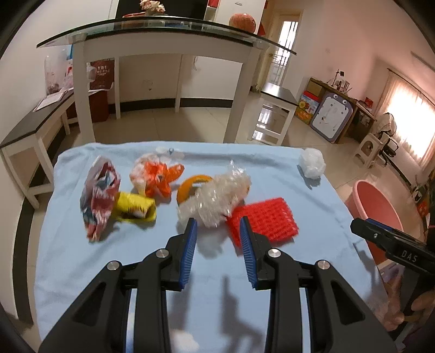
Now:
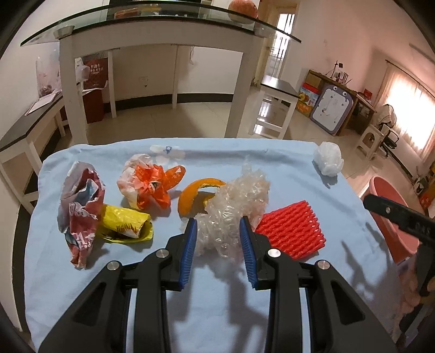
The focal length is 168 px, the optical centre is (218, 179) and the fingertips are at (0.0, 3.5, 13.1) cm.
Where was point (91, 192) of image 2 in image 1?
[108, 181]
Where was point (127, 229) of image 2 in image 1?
[136, 210]
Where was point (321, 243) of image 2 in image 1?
[294, 230]
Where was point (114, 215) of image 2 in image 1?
[126, 199]
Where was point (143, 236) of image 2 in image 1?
[149, 216]
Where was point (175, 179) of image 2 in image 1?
[175, 175]
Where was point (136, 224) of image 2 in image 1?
[144, 205]
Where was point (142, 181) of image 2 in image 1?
[150, 174]
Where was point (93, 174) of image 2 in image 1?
[111, 167]
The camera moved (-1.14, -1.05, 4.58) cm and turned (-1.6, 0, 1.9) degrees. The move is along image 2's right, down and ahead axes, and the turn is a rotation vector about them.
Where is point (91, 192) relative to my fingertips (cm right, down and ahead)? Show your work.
In image 1: (108, 181)
Lens distortion: too large to triangulate
Estimated depth ≈ 12.1 cm
Right of the camera ≈ -11.6 cm
Down from the camera ≈ 1.3 cm
From the fingertips = (right, down, depth) − fingertips = (-11.6, 1.3, 12.1) − (0.0, 3.5, 13.1) = (-11.6, -2.2, -1.0) cm
Is that point where the fingertips would close? no
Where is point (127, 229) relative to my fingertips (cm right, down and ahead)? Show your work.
In image 1: (136, 210)
Lens distortion: too large to triangulate
Estimated depth ≈ 12.5 cm
Right of the camera ≈ -7.9 cm
Down from the camera ≈ 4.4 cm
From the fingertips = (right, down, depth) − fingertips = (-7.9, 4.4, 12.5) − (0.0, 3.5, 13.1) = (-7.9, 0.9, -0.6) cm
Is that point where the fingertips would close? no
